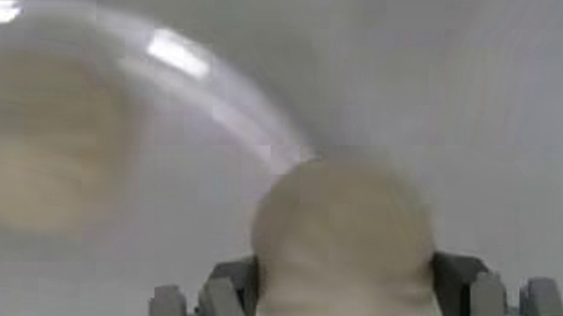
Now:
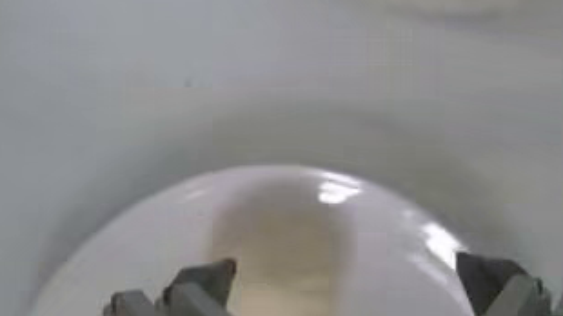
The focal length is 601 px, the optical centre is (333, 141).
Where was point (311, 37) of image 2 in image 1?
out of view
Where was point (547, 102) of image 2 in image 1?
out of view
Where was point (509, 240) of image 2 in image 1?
[341, 113]
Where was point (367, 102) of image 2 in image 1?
out of view
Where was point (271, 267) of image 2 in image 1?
[39, 126]
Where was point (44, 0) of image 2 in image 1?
out of view
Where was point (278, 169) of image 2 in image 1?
out of view
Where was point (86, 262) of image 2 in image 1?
out of view
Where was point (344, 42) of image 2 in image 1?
out of view
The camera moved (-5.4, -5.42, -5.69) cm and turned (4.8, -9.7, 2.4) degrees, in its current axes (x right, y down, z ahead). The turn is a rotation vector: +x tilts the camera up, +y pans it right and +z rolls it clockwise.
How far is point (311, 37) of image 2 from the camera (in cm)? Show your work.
Same point in image 1: out of view, so can't triangulate
Depth by eye ≈ 40.3 cm
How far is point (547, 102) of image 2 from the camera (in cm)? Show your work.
Same point in image 1: out of view, so can't triangulate
Depth by eye ≈ 41.3 cm
